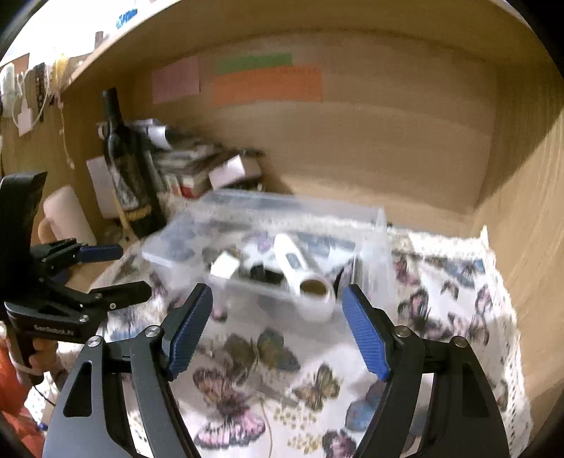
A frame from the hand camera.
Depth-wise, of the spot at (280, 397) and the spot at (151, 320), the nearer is the spot at (280, 397).
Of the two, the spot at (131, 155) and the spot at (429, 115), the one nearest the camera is the spot at (429, 115).
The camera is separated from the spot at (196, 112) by 37.9 cm.
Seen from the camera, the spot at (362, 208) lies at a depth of 26.5 cm.
